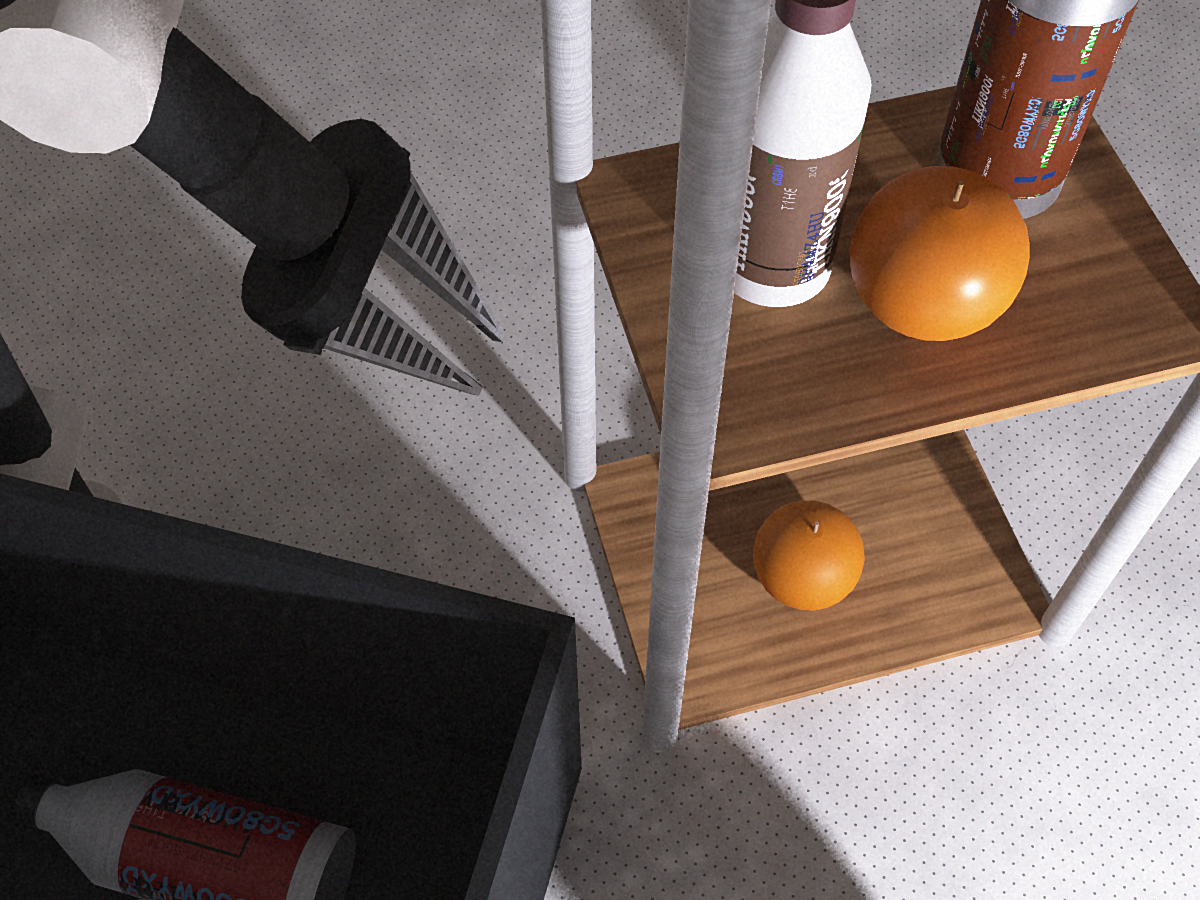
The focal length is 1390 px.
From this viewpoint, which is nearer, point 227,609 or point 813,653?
point 227,609

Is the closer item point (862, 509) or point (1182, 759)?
point (1182, 759)

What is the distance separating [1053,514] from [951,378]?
0.356 metres

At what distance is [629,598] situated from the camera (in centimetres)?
89.5

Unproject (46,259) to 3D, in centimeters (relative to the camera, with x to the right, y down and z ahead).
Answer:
(-42.1, -14.5, 105.6)

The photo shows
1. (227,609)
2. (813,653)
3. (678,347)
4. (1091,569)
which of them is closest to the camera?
(678,347)

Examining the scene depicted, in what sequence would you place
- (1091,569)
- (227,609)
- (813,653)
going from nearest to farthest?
(227,609)
(1091,569)
(813,653)

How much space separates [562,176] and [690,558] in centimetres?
20.0

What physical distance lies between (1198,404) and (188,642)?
1.854 ft

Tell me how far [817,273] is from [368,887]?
0.444 m

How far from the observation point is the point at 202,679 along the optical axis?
0.871 meters

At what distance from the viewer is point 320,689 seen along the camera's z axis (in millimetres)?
824

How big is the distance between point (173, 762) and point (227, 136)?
17.90 inches

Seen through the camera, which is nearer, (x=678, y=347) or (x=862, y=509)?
(x=678, y=347)

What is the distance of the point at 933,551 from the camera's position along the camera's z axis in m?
0.912

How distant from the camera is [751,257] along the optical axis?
620 millimetres

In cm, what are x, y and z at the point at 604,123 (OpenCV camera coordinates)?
(0.4, -26.5, 112.7)

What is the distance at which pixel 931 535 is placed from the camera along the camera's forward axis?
91.8 cm

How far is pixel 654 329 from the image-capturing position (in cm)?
63.8

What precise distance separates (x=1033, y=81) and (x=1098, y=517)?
1.388 feet

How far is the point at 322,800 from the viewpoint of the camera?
2.735ft

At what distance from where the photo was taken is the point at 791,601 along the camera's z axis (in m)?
0.859

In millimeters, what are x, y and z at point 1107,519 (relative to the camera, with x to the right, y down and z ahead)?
(281, 38, 768)
